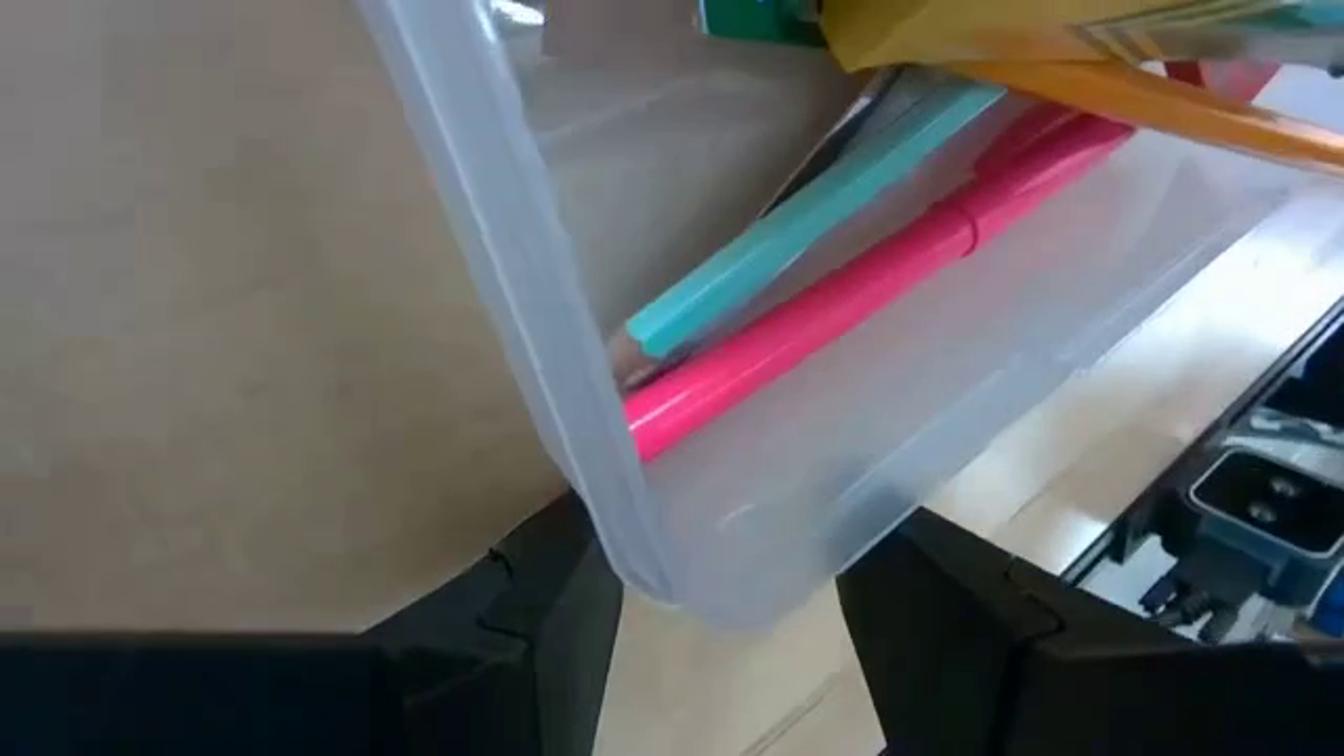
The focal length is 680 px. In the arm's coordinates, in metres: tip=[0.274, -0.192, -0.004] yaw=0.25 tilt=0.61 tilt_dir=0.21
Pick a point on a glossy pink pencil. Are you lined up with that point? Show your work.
Glossy pink pencil: at (883, 267)
Going straight down, the gripper lands at: (739, 502)
Gap right in the image ~ 0.022 m
Gap up in the image ~ 0.036 m
Image right, in the arm's axes = (cos(yaw), sin(yaw)) = (cos(0.25), sin(0.25)) = (0.969, 0.247)
Image up, in the arm's axes = (-sin(yaw), cos(yaw)) = (-0.247, 0.969)
Move = gap right * image right + gap up * image up = 0.022 * (0.969, 0.247) + 0.036 * (-0.247, 0.969) = (0.012, 0.040) m
Target = tip + move = (0.274, -0.192) + (0.012, 0.040) = (0.286, -0.152) m
Distance to move = sqrt(0.012**2 + 0.040**2) = 0.042 m
Lined up (within 0.02 m)? 0.042 >= 0.02, so no
